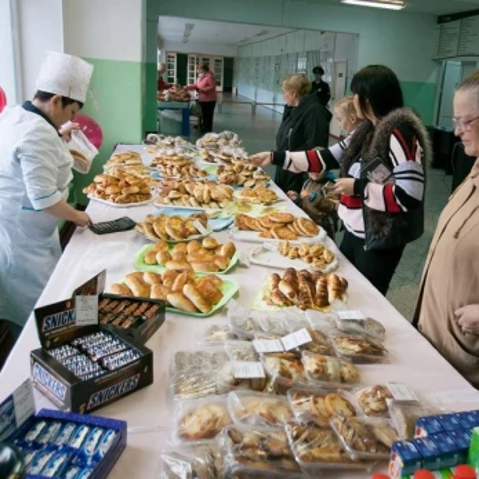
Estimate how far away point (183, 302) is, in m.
1.542
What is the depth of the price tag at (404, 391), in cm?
114.2
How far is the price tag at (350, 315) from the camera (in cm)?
147.7
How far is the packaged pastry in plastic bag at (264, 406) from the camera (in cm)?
104.7
